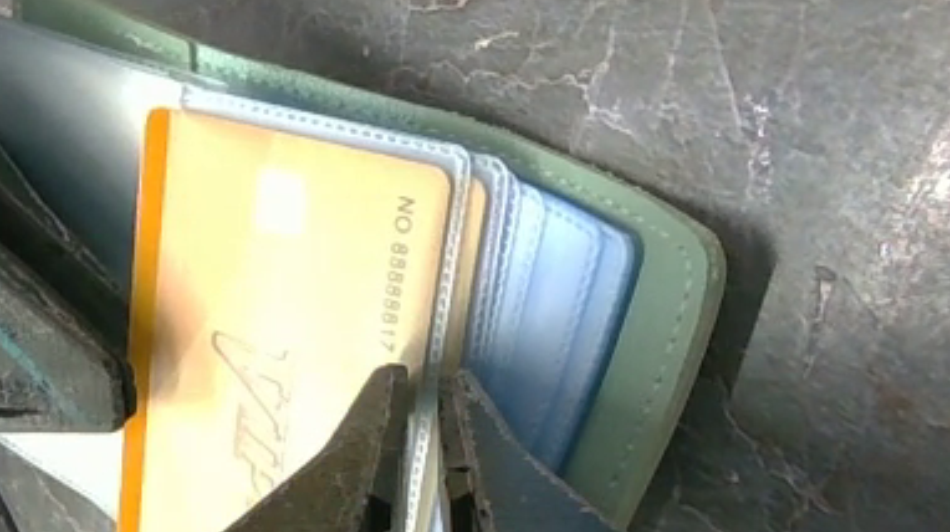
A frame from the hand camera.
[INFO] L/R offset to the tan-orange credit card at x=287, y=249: left by 0.022 metres
